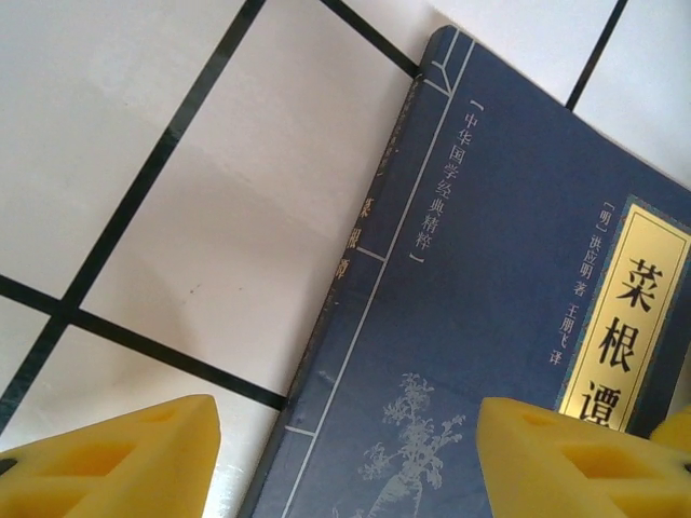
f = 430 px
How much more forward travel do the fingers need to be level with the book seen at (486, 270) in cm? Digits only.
4.2
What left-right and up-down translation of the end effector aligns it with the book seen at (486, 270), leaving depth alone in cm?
4.0 right and 1.4 up
